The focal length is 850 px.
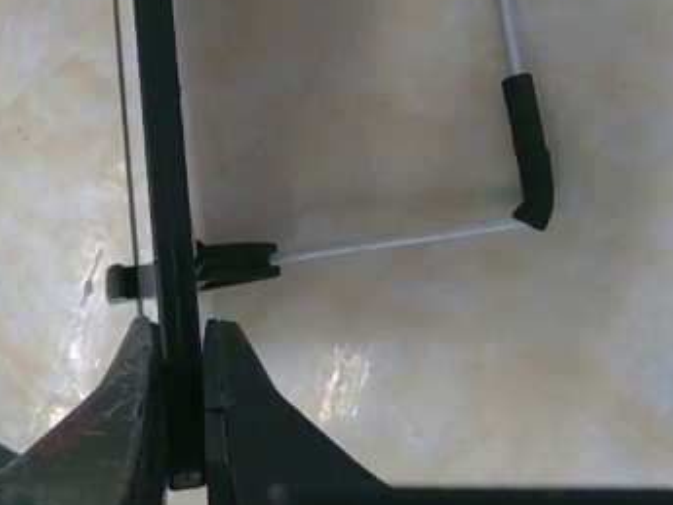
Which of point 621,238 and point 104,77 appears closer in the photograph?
point 621,238

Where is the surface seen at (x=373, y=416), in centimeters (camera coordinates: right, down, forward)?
(1.2, 6.0, 31.8)

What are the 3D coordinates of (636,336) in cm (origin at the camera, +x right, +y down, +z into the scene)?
(9.6, 2.7, 28.9)

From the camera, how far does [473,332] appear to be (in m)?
0.31

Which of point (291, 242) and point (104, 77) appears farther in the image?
point (104, 77)

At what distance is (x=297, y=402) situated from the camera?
327mm

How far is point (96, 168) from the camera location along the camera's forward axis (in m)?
0.36

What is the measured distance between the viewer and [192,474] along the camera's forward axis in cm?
10.5

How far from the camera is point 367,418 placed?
0.32 meters

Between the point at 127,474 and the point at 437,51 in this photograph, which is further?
the point at 437,51

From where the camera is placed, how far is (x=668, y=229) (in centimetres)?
28.6

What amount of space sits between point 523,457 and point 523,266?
0.07 m

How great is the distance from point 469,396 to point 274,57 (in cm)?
14.7

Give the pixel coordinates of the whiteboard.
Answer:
(145, 43)

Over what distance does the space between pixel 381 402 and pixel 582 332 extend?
74 mm

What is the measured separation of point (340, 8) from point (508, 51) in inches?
2.56

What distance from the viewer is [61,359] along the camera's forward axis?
14.30 inches

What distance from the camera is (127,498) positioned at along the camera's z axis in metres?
0.07
